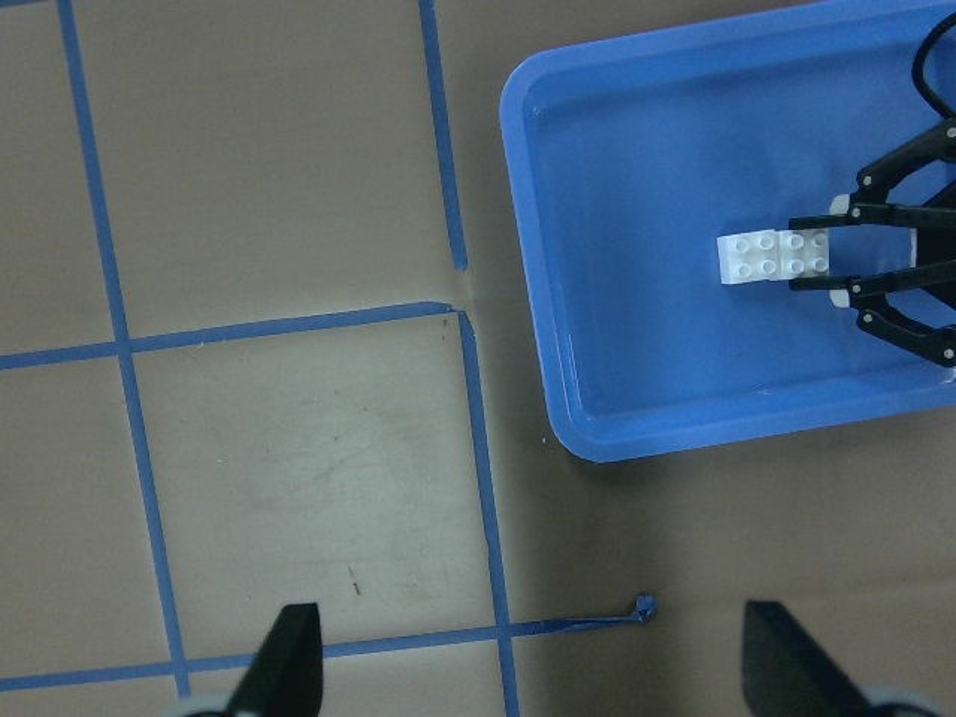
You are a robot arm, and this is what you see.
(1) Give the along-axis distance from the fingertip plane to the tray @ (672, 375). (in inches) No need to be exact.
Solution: The tray @ (672, 375) is 13 in ahead.
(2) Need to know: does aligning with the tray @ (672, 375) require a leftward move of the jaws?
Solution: nope
